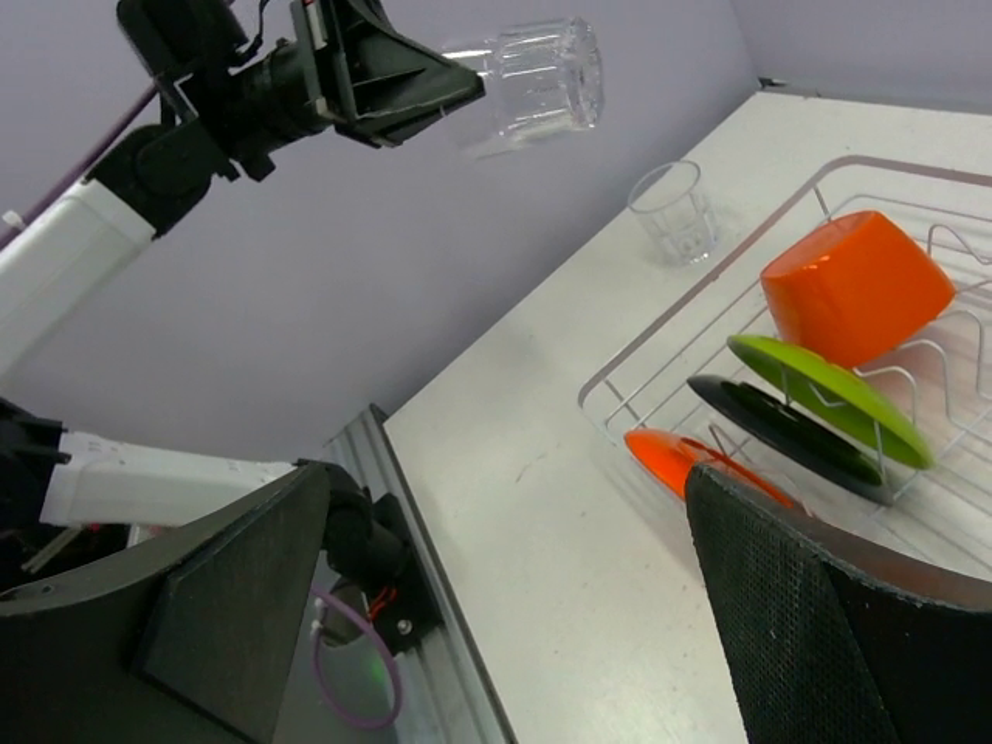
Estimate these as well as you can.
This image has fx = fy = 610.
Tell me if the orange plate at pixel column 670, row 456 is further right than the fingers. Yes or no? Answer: yes
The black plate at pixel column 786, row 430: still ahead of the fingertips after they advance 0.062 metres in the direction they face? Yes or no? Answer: yes
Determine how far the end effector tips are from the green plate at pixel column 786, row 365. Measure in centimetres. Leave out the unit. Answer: 27.4
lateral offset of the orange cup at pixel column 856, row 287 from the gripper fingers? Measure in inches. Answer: 9.1 right
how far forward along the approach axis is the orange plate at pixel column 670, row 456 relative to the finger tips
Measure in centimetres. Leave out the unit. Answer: 12.6
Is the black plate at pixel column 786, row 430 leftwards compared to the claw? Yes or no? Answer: no
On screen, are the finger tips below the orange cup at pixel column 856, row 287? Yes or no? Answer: yes
